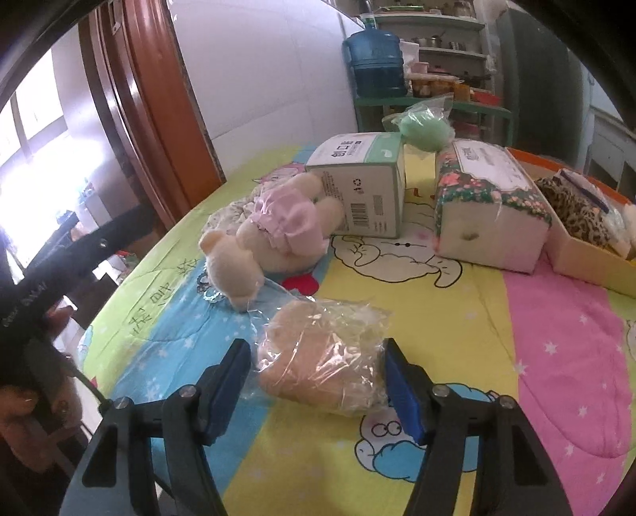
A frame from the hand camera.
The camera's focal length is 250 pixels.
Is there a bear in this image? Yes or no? Yes.
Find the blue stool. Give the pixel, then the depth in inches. I can't tell, because I don't see any blue stool.
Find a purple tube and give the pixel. There isn't a purple tube in this view.
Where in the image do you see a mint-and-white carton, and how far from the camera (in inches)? column 362, row 187, 6.2 inches
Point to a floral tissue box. column 489, row 203
